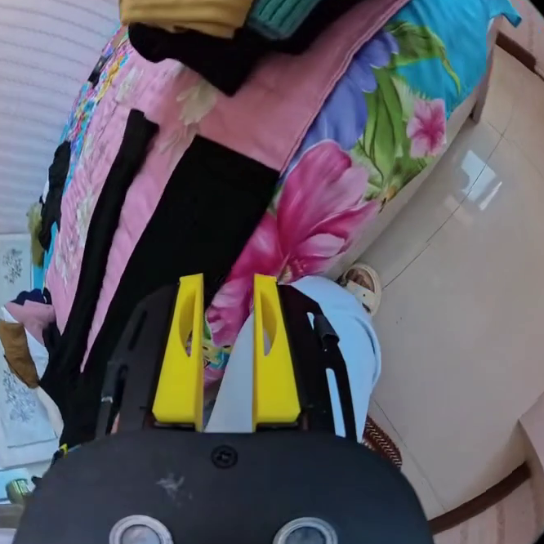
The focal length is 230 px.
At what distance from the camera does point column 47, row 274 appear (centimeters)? 67.9 cm
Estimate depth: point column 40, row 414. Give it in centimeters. 64.4 cm
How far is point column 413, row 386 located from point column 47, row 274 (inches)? 55.5 in
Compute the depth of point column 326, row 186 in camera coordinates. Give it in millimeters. 173 mm
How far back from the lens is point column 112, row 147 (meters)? 0.334 m
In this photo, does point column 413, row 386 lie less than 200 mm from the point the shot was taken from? No
